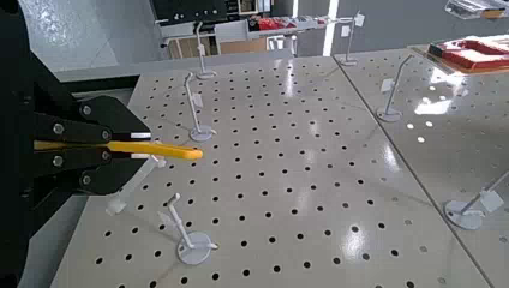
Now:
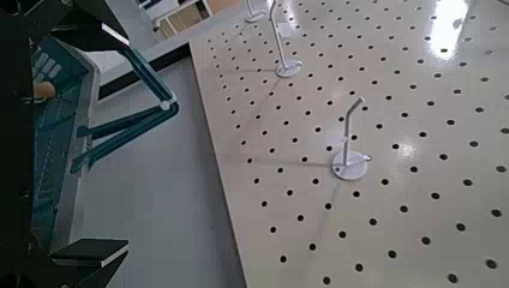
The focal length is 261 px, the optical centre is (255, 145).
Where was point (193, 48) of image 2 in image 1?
[140, 82]
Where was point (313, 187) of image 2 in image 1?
[152, 259]
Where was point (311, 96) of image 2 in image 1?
[204, 167]
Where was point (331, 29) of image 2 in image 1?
[257, 111]
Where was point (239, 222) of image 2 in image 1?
[64, 273]
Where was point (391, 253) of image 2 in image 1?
out of view
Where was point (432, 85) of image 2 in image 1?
[304, 195]
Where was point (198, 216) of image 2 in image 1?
[42, 251]
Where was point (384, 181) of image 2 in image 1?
[215, 276]
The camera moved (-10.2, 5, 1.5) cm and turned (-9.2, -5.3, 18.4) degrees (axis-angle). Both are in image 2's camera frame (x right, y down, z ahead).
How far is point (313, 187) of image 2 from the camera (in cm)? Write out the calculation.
In image 1: (152, 259)
Lens distortion: small
With the camera's turn undone = (152, 259) rotated by (9.2, 5.3, -18.4) degrees = (215, 231)
Parallax in x = 215 - 313 = -98 px
Pixels from centre = 215 - 255 = -40 px
Depth = (focal length × move right - pixels from centre × move ahead) / parallax = (261 × (-10.2) - (-40) × 1.5) / (-98) = (-2662.2 - (-60)) / (-98) = -2602.2 / (-98) = 26.6 cm
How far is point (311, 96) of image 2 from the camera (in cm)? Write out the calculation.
In image 1: (204, 167)
Lens distortion: small
With the camera's turn undone = (204, 167) rotated by (9.2, 5.3, -18.4) degrees = (231, 137)
Parallax in x = 231 - 311 = -80 px
Pixels from centre = 231 - 255 = -24 px
Depth = (focal length × move right - pixels from centre × move ahead) / parallax = (261 × (-10.2) - (-24) × 1.5) / (-80) = (-2662.2 - (-36)) / (-80) = -2626.2 / (-80) = 32.8 cm
